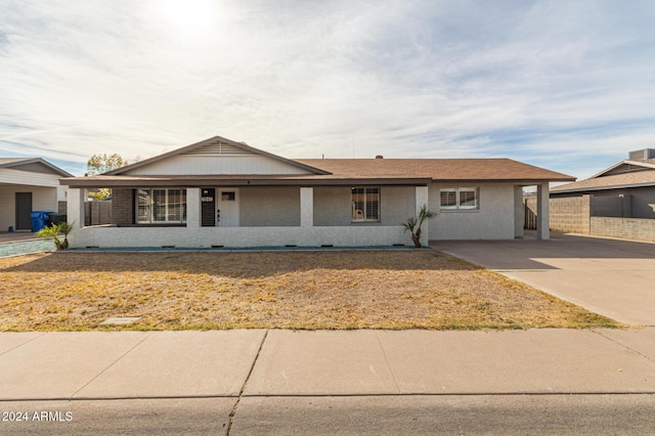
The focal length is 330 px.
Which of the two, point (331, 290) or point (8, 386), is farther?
point (331, 290)

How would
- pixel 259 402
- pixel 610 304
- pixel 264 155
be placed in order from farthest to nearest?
pixel 264 155
pixel 610 304
pixel 259 402

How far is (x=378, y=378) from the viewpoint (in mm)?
3557

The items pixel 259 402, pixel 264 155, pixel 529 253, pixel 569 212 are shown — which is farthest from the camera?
pixel 569 212

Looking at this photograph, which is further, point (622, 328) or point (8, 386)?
point (622, 328)

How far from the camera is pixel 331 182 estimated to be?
13195 millimetres

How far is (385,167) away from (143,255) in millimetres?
11972

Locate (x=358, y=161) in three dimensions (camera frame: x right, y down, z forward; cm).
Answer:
(183, -333, 1958)

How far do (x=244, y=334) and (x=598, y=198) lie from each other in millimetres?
22716

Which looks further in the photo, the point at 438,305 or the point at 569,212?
the point at 569,212

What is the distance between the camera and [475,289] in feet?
23.2

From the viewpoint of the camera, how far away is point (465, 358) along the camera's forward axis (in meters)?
3.96

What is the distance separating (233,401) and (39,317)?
434cm

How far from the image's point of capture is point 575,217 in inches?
790

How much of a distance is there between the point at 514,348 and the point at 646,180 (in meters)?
20.6

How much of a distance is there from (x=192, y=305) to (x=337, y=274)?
3.70 m

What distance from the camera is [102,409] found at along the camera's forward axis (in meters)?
3.06

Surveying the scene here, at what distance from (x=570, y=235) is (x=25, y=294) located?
22762mm

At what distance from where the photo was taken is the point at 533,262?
33.5 feet

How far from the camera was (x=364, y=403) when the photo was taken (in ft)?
10.3

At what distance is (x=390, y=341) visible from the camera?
14.6ft

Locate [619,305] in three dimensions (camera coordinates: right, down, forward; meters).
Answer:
(5.22, 1.56, 5.97)

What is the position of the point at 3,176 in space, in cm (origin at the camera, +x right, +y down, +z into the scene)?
(-1796, -230, 1852)
